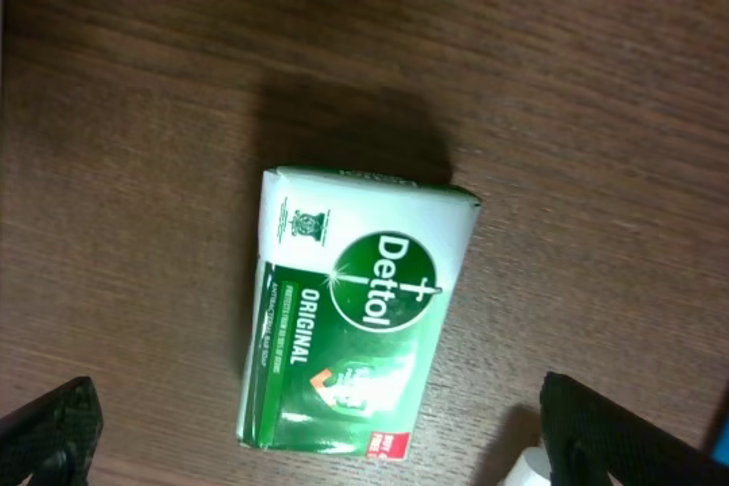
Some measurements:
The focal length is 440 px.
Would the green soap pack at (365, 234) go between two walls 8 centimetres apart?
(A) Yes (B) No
(A) Yes
